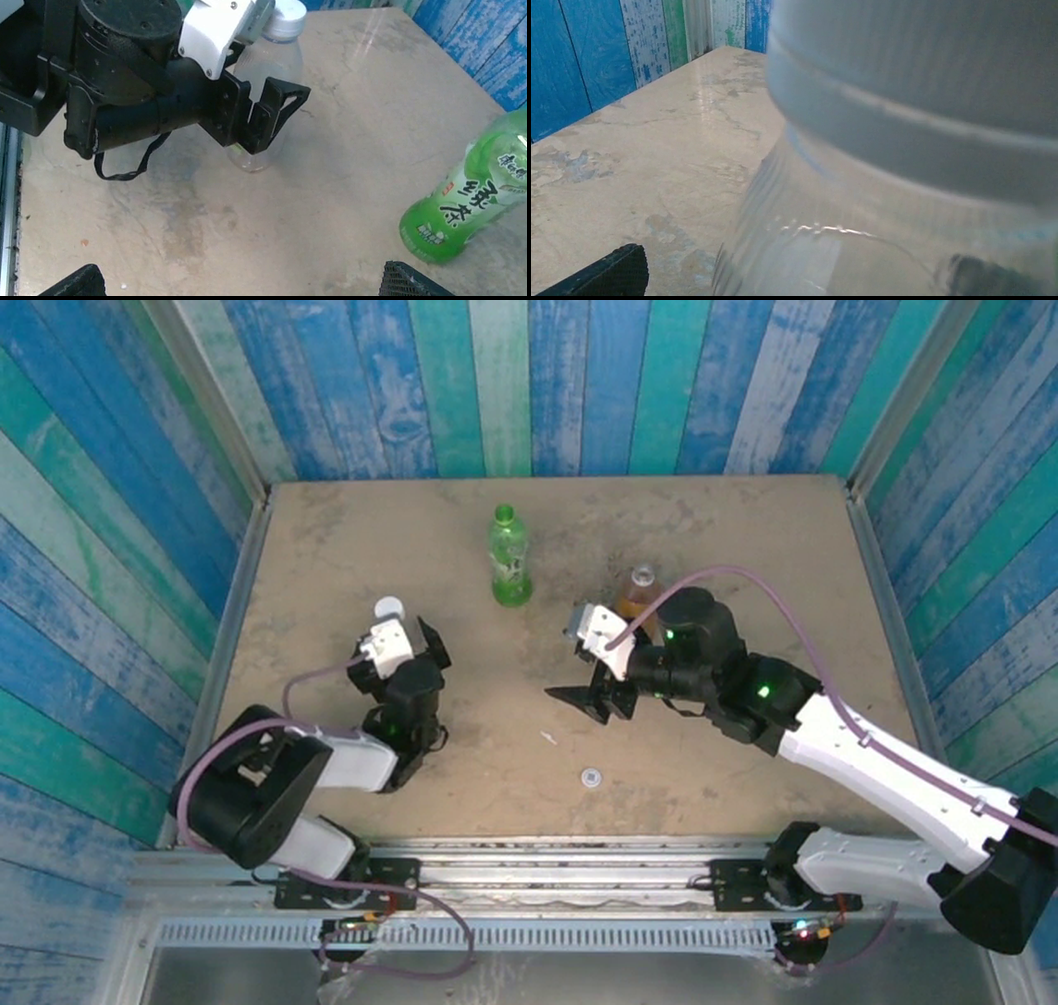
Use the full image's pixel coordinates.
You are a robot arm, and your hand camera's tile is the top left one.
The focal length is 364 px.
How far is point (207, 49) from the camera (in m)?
0.280
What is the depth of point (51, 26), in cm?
20.2
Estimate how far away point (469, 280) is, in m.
0.388
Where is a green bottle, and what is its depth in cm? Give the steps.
Location: (464, 193)
Opposite edges: (457, 165), (504, 212)
Apparent size = √((504 - 457)² + (212 - 165)²) = 66 px
Actual size ≈ 5.4 cm
Depth = focal length · actual size / apparent size = 364 · 5.4 / 66 = 29.8 cm
